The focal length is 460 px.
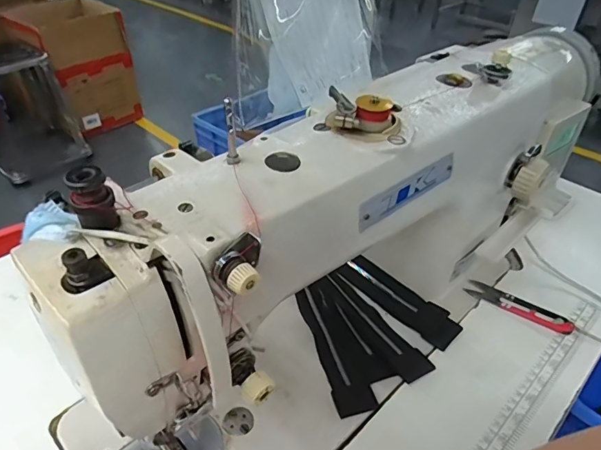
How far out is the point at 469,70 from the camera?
406 millimetres

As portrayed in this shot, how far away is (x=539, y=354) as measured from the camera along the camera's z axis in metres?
0.43

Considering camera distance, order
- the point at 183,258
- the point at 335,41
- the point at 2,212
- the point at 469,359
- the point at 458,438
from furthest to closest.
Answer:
the point at 2,212
the point at 335,41
the point at 469,359
the point at 458,438
the point at 183,258

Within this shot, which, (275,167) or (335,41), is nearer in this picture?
(275,167)

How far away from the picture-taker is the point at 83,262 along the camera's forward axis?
193mm

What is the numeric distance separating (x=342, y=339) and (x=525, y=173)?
230 mm

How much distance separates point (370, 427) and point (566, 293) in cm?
27.9

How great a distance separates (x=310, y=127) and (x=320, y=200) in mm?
79

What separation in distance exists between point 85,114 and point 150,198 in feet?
8.33

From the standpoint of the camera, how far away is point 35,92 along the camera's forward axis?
2.42 meters

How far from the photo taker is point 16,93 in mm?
2411

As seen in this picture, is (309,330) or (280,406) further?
(309,330)

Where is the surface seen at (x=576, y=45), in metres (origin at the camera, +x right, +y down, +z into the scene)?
(0.302, -0.197, 0.509)

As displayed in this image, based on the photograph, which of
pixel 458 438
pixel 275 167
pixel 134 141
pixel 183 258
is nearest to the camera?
pixel 183 258

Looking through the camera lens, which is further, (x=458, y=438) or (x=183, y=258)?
(x=458, y=438)

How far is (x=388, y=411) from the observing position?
0.38m

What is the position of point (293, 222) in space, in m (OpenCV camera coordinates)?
(-0.004, -0.001, 0.249)

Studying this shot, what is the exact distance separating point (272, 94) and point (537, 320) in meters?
0.45

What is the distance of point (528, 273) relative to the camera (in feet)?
1.72

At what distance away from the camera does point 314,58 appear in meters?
0.70

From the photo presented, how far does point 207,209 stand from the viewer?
0.771 ft

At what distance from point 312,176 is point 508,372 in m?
0.29

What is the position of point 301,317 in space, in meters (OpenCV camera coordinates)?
(0.001, 0.093, 0.456)
